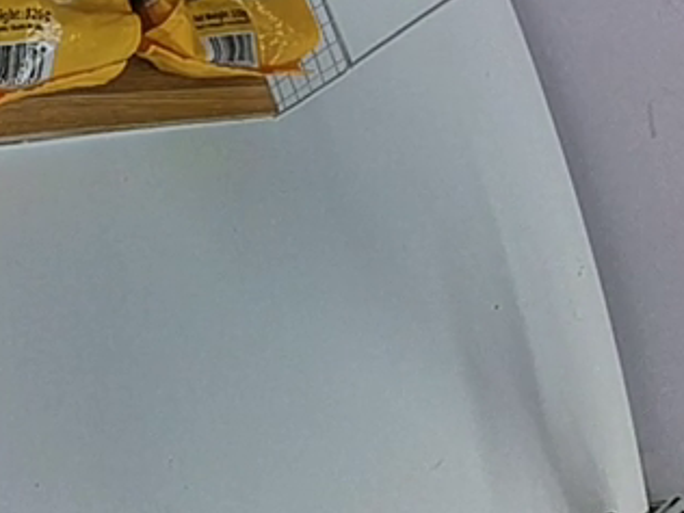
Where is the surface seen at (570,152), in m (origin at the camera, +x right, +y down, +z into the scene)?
(0.288, -0.126, 0.893)

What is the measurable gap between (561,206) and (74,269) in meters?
0.592

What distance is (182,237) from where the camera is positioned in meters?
0.412

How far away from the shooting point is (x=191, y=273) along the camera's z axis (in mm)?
409

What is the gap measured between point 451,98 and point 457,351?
253 mm

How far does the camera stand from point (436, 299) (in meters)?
0.574

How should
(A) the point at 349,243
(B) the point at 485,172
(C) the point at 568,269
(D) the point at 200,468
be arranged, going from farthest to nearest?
1. (C) the point at 568,269
2. (B) the point at 485,172
3. (A) the point at 349,243
4. (D) the point at 200,468

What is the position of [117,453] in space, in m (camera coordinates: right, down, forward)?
(-0.108, 0.099, 0.344)

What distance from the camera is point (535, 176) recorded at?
0.775 meters

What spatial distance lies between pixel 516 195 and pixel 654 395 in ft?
1.030

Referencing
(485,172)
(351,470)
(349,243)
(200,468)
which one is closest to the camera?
(200,468)

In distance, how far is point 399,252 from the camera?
55.5cm

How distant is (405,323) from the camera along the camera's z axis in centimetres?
53.7

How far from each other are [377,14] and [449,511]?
0.427 m

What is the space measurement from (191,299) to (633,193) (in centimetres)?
62.3

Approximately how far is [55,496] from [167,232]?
161 mm

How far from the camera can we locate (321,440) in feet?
1.457

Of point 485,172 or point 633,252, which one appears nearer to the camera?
point 485,172

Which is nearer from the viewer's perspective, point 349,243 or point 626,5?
point 349,243

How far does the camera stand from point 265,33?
419 mm

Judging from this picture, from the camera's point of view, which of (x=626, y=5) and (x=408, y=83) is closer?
(x=408, y=83)

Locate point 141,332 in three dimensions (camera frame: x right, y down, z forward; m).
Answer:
(-0.104, 0.040, 0.374)

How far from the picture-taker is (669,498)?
799 mm
